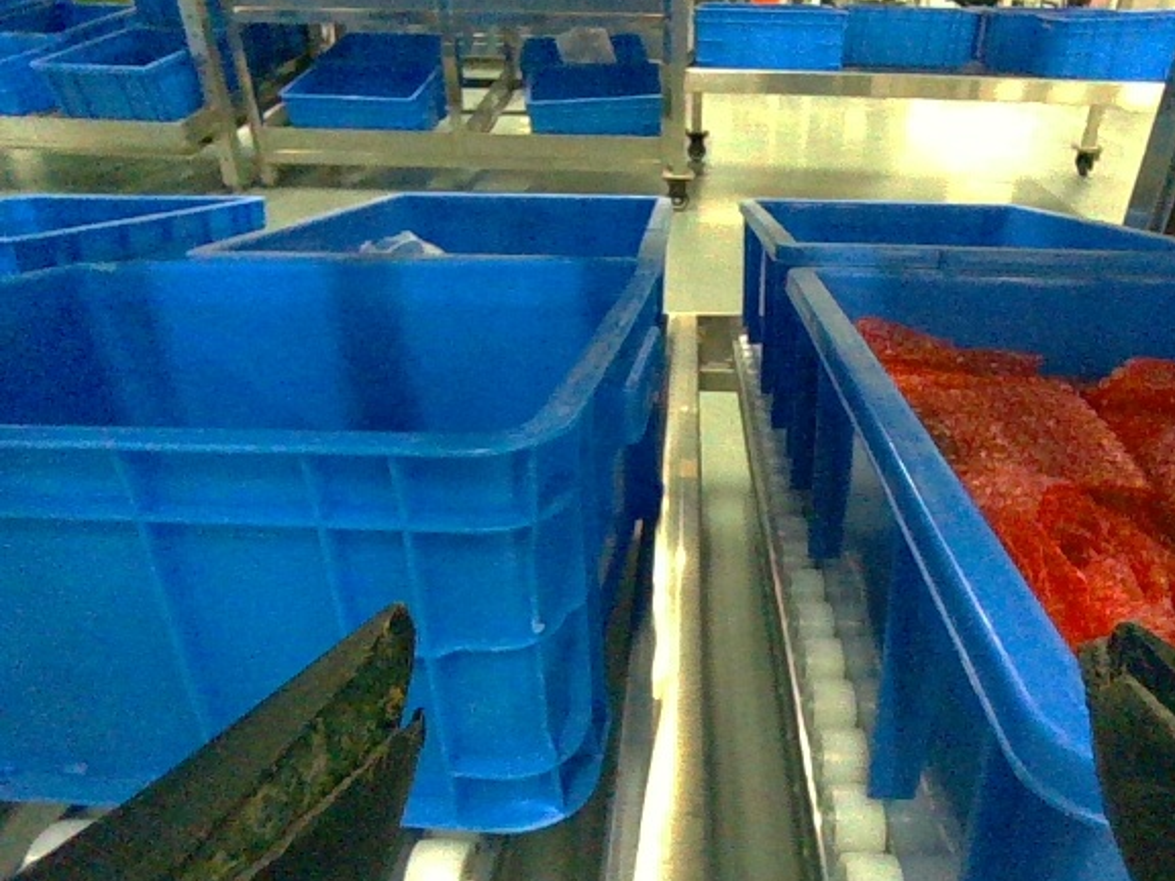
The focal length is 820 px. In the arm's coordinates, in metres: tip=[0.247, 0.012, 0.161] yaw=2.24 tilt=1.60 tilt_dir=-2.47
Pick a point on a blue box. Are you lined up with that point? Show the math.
Blue box: pixel (982, 696)
Where the gripper would land, going straight down: below the image
Offset right in the image ≈ 0.061 m
Offset up in the image ≈ 0.054 m
Image right, in the arm's axes = (cos(yaw), sin(yaw)) = (cos(2.24), sin(2.24)) = (-0.620, 0.784)
Image up, in the arm's axes = (-sin(yaw), cos(yaw)) = (-0.784, -0.620)
Move = offset right × image right + offset up × image up = 0.061 × (-0.620, 0.784) + 0.054 × (-0.784, -0.620) = (-0.080, 0.014) m
Target = tip + move = (0.247, 0.012) + (-0.080, 0.014) = (0.167, 0.026) m
Length of the move = √((-0.080)² + 0.014²) = 0.081 m
Lined up (within 0.02 m)? 0.081 ≥ 0.02, so no
